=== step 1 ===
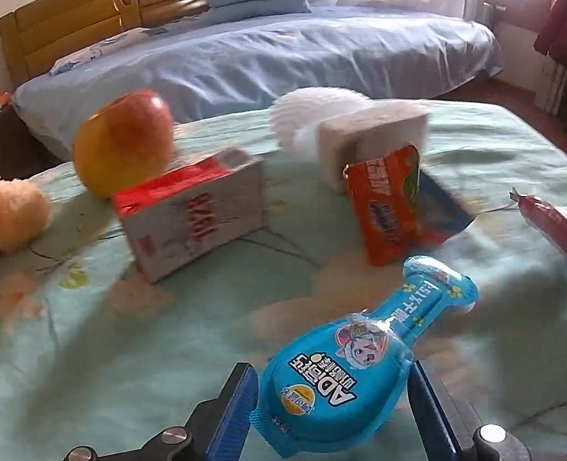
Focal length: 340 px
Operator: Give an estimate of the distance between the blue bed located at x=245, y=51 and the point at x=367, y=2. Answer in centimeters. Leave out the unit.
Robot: 176.0
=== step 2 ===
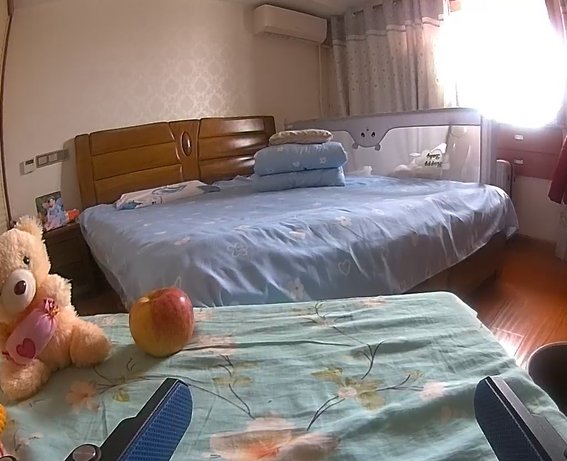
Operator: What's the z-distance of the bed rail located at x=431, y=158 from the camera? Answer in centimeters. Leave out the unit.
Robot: 195.6
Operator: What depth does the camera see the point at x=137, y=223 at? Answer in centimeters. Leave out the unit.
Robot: 122.9
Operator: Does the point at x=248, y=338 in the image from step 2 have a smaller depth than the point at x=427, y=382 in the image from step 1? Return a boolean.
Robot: false
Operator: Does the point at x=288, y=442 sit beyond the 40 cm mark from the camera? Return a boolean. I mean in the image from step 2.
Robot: false
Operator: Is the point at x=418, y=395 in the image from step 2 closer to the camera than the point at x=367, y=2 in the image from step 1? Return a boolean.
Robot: true
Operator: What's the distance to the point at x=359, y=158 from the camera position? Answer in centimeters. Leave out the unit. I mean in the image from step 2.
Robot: 244.4
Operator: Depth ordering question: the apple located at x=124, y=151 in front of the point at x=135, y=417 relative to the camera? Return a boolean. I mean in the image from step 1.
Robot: false
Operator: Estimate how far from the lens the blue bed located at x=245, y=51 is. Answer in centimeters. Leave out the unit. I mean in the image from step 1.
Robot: 47.2
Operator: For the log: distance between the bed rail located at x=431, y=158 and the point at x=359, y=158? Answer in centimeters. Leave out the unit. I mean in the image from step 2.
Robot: 60.7
